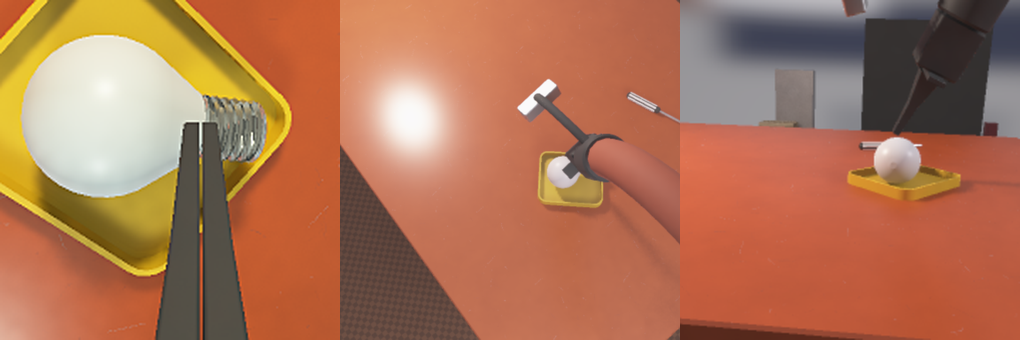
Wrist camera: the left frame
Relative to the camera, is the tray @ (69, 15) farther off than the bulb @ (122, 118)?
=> yes
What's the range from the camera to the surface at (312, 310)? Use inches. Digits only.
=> 11.3
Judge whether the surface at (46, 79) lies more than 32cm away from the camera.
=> no
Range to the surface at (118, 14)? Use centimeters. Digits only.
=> 19.2
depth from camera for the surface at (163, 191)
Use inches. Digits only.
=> 9.1
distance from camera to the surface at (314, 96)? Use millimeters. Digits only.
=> 232
